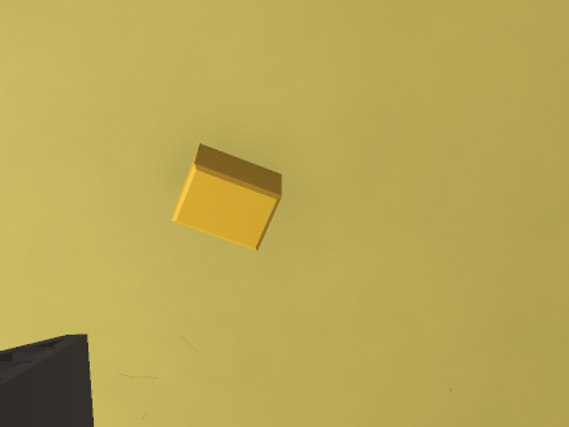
depth reading for the surface at x=42, y=279:
12 inches
distance from camera to the block located at x=228, y=197:
11 inches
straight-line distance the surface at x=550, y=347 to the surface at x=500, y=214:
3 inches
